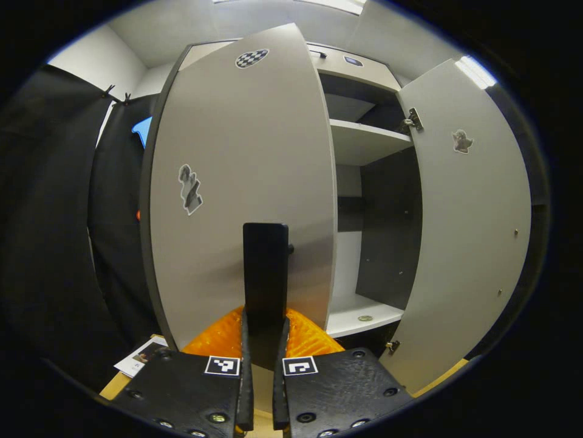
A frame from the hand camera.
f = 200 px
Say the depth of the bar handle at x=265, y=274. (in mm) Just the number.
116
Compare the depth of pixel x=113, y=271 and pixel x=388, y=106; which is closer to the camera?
pixel x=388, y=106
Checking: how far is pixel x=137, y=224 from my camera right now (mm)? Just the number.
563
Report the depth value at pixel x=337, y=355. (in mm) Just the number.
62
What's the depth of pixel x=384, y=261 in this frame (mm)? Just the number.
434
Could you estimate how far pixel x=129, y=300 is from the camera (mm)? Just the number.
533
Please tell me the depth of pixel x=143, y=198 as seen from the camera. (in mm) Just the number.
187
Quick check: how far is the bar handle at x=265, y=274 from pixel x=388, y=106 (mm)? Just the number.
475
